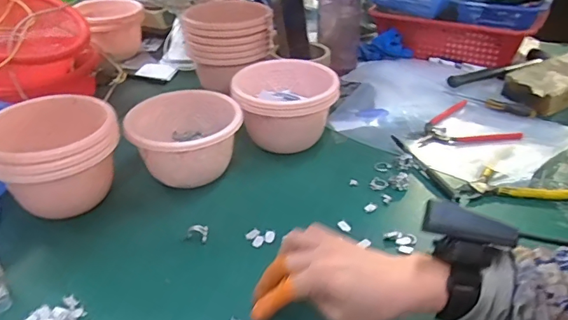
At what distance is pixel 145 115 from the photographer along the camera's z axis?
2.105 feet

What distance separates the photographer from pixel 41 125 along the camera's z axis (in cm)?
57.9

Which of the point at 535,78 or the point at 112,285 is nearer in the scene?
the point at 112,285

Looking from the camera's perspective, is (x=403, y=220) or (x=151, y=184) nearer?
(x=403, y=220)

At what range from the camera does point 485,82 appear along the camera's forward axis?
846 millimetres

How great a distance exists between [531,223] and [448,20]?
18.70 inches

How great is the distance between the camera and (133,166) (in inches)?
24.95

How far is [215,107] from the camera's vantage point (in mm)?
654

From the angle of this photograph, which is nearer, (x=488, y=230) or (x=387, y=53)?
(x=488, y=230)

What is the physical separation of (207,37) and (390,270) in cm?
51.4

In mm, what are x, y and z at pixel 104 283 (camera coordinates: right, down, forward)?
(-188, 128, 475)

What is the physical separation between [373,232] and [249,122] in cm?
22.8

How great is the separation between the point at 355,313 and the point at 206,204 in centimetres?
24.6

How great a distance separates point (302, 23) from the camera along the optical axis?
0.791 m

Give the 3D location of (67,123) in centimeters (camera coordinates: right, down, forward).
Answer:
(-28.4, -4.7, 58.8)

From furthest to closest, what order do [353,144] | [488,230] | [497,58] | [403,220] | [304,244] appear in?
[497,58], [353,144], [403,220], [304,244], [488,230]

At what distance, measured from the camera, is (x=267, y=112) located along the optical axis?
0.611 meters

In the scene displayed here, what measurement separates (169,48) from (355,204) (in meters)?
0.568

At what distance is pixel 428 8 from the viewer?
2.963ft

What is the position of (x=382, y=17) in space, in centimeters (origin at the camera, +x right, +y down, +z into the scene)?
(19.8, -28.8, 93.3)

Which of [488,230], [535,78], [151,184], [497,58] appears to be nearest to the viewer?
[488,230]

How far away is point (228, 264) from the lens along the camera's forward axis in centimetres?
49.5

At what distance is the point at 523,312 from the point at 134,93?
0.722 metres
